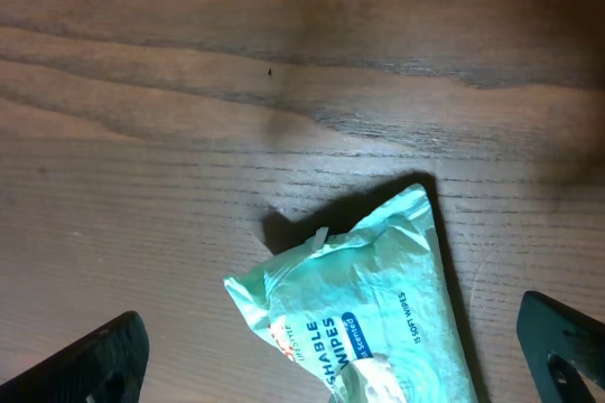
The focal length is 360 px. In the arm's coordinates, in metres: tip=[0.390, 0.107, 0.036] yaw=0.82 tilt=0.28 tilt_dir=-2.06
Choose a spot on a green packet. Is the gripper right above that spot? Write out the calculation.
Green packet: at (343, 301)
Spot straight below the gripper: (342, 271)
Error right in the picture: about 0.001 m
Error up in the picture: about -0.009 m
Picture right, in the arm's axes = (cos(yaw), sin(yaw)) = (cos(0.82), sin(0.82)) = (0.682, 0.731)
Picture up, in the arm's axes = (-sin(yaw), cos(yaw)) = (-0.731, 0.682)
Move = error right * picture right + error up * picture up = 0.001 * (0.682, 0.731) + (-0.009) * (-0.731, 0.682) = (0.007, -0.005) m
New position = tip + move = (0.390, 0.107) + (0.007, -0.005) = (0.397, 0.102) m
Distance to move = sqrt(0.007^2 + (-0.005)^2) = 0.009 m
Lined up (within 0.02 m)? 0.009 < 0.02, so yes
